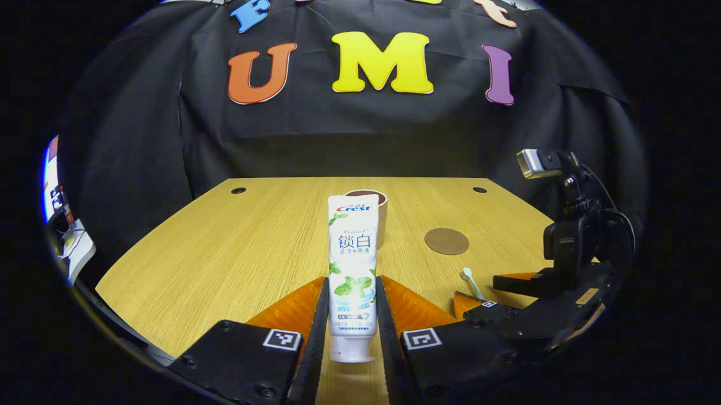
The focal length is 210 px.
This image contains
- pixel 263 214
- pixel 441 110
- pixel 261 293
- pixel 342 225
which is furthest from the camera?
pixel 441 110

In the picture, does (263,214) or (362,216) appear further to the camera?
(263,214)

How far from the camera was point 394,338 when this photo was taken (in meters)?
0.07

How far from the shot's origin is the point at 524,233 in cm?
34.9

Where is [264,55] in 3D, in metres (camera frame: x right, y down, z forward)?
(-0.347, -0.608, 0.490)

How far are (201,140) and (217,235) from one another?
0.53m

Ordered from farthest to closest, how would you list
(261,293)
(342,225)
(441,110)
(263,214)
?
(441,110), (263,214), (261,293), (342,225)

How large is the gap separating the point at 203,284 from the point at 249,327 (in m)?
0.24

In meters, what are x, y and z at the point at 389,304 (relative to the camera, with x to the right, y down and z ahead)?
(0.017, 0.067, 0.104)

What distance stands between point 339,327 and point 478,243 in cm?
32.4

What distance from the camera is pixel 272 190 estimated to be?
0.56 metres

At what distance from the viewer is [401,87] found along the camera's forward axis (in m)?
0.56

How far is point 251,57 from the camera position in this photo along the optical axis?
0.48 metres

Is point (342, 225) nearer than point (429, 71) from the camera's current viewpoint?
Yes

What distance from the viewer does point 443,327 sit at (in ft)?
0.22

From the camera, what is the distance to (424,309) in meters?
0.09

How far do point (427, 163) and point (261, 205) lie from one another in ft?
1.80

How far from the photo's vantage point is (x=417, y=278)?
26.6cm

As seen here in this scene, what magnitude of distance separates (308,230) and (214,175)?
57.0cm

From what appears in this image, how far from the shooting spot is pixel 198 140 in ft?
1.86

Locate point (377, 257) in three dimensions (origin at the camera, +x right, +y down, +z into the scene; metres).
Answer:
(0.028, 0.099, 0.311)

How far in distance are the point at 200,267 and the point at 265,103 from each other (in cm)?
61.2

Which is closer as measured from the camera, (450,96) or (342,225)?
(342,225)
